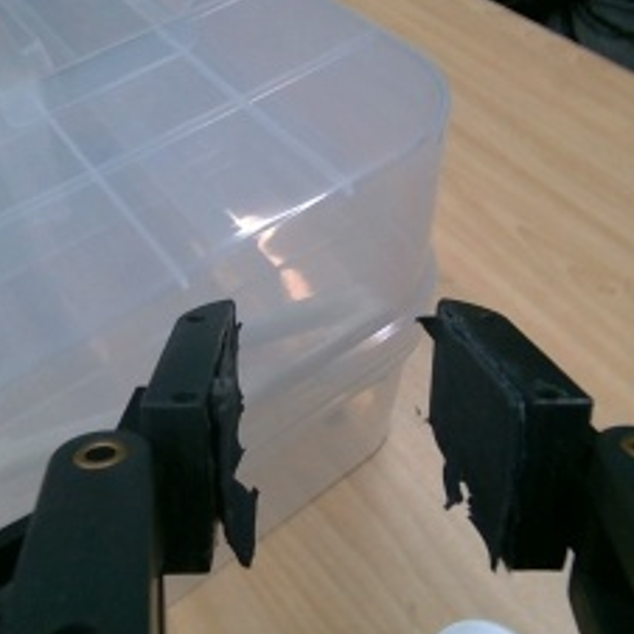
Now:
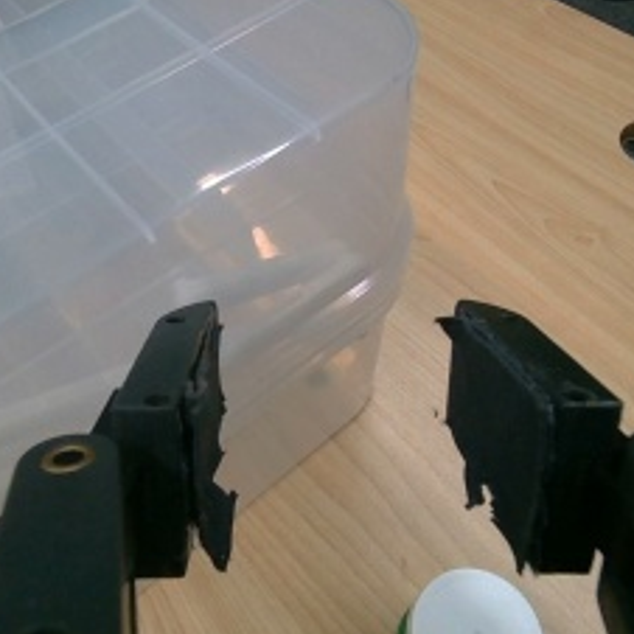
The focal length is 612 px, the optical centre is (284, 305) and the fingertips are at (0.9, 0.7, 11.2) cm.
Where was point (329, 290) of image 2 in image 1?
[353, 333]
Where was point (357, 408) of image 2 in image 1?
[373, 448]
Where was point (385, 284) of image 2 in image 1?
[409, 329]
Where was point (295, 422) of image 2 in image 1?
[312, 460]
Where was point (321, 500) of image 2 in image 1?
[332, 539]
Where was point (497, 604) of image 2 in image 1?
out of view
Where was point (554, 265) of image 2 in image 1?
[576, 313]
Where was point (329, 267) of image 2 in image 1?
[355, 311]
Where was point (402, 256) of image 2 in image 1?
[426, 301]
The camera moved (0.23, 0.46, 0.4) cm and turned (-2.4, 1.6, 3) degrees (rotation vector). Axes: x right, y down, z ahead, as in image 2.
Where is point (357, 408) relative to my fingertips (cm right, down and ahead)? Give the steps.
In image 1: (373, 448)
Lens distortion: small
Corrected for the turn = (373, 448) rotated by (2.4, -1.6, -3) degrees = (362, 416)
Shift in y = 416 - 408 = 8 px, too small to triangulate
Estimated depth ≈ 27.9 cm
Right of the camera = (x - centre x) × depth / focal length = (357 - 284) × 27.9 / 612 = 3.3 cm
Down from the camera = (y - centre y) × depth / focal length = (408 - 305) × 27.9 / 612 = 4.7 cm
Offset = (right, down, depth) - fingertips = (3.3, 4.7, 27.9) - (0.9, 0.7, 11.2) = (2.4, 4.0, 16.7) cm
Between the fingers? no
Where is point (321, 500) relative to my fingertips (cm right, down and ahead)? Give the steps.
In image 1: (332, 539)
Lens distortion: small
Corrected for the turn = (332, 539) rotated by (2.4, -1.6, -3) degrees = (326, 507)
Shift in y = 507 - 500 = 7 px, too small to triangulate
Estimated depth ≈ 26.3 cm
Right of the camera = (x - centre x) × depth / focal length = (321 - 284) × 26.3 / 612 = 1.6 cm
Down from the camera = (y - centre y) × depth / focal length = (500 - 305) × 26.3 / 612 = 8.4 cm
Offset = (right, down, depth) - fingertips = (1.6, 8.4, 26.3) - (0.9, 0.7, 11.2) = (0.7, 7.7, 15.1) cm
Between the fingers? no
